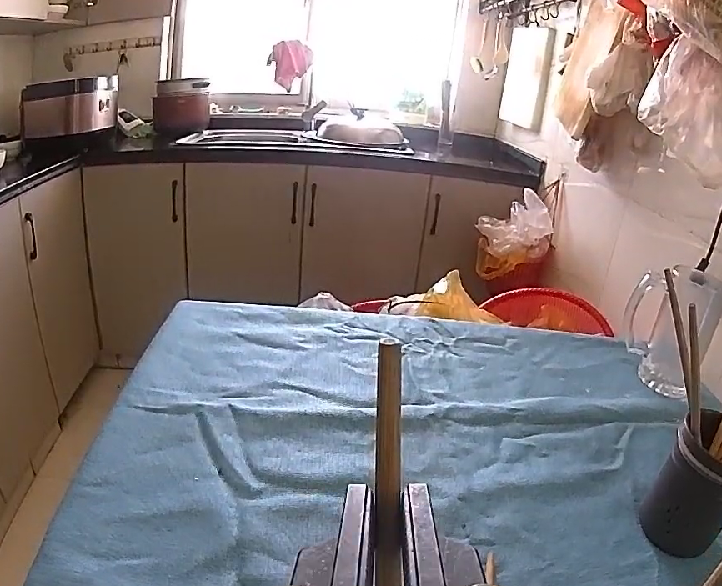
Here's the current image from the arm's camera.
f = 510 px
Q: Pixel (x=283, y=388) and pixel (x=39, y=322): which one is nearer to the camera?
A: pixel (x=283, y=388)
Q: distance camera pixel (x=187, y=61)
In feet, please. Digits only.
A: 6.3
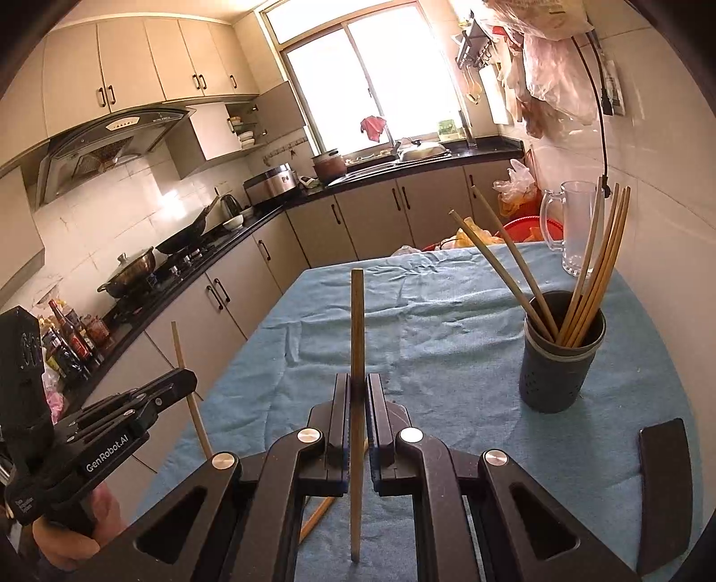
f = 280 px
Q: Pixel (x=246, y=132) and pixel (x=468, y=179): which one is nearer to the camera?
A: pixel (x=468, y=179)
Q: distance camera pixel (x=473, y=317)
In feet, please. Digits only.
A: 1.2
